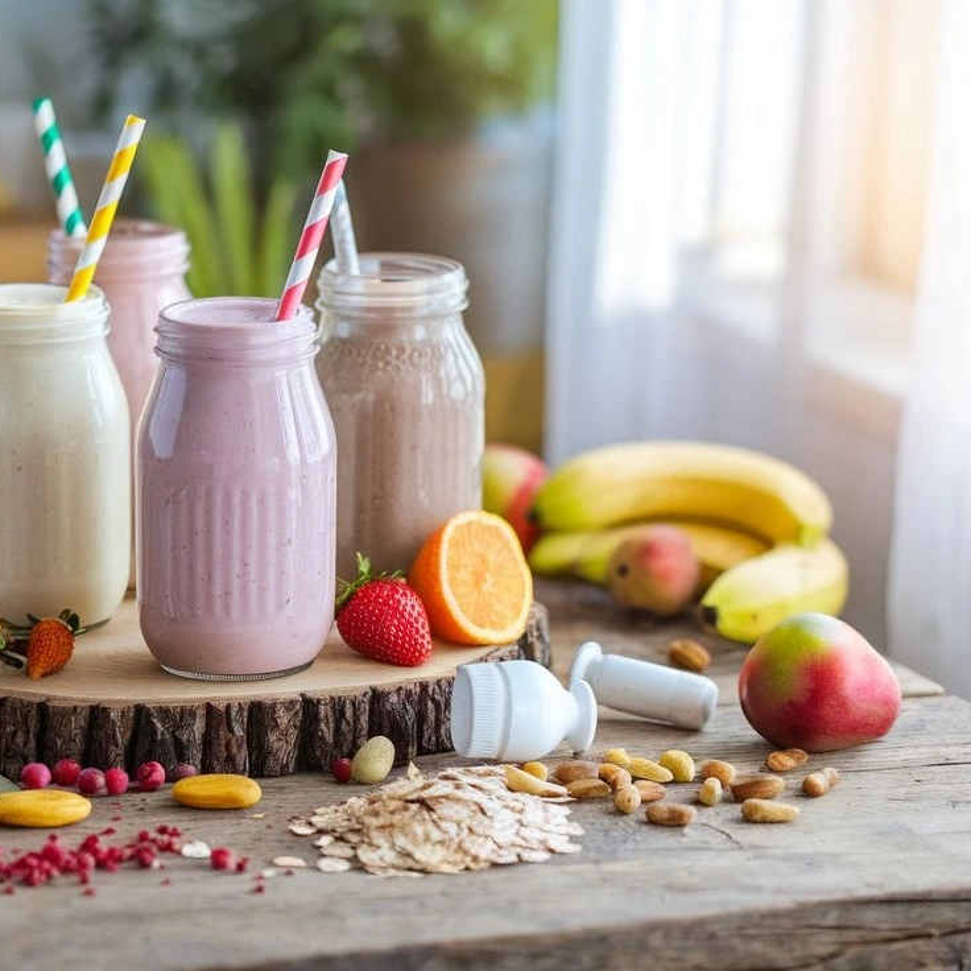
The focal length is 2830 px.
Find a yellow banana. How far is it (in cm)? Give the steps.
Position in the image: (685, 490)
Edges: (546, 483), (826, 498)
Size in the image = √((826 − 546)² + (498 − 483)²) = 280 px
Actual size ≈ 13.6 cm
Distance from the camera = focal length × actual size / size in the image = 2830 × 13.6 / 280 = 137.5 cm
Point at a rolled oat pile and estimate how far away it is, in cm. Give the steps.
Position in the image: (441, 825)
Edges: (289, 829), (575, 825)
Size in the image = √((575 − 289)² + (829 − 825)²) = 286 px
Actual size ≈ 10.8 cm
Distance from the camera = focal length × actual size / size in the image = 2830 × 10.8 / 286 = 106.9 cm
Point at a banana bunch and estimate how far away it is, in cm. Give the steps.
Position in the image: (719, 525)
Edges: (542, 487), (843, 562)
Size in the image = √((843 − 542)² + (562 − 487)²) = 310 px
Actual size ≈ 15.0 cm
Distance from the camera = focal length × actual size / size in the image = 2830 × 15.0 / 310 = 136.9 cm
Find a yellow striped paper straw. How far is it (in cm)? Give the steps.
Position in the image: (107, 206)
Edges: (70, 302), (137, 116)
Size in the image = √((137 − 70)² + (302 − 116)²) = 198 px
Actual size ≈ 7.9 cm
Distance from the camera = focal length × actual size / size in the image = 2830 × 7.9 / 198 = 112.9 cm
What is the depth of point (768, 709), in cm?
115.1
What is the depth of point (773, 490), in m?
1.360
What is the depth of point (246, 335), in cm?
109.8
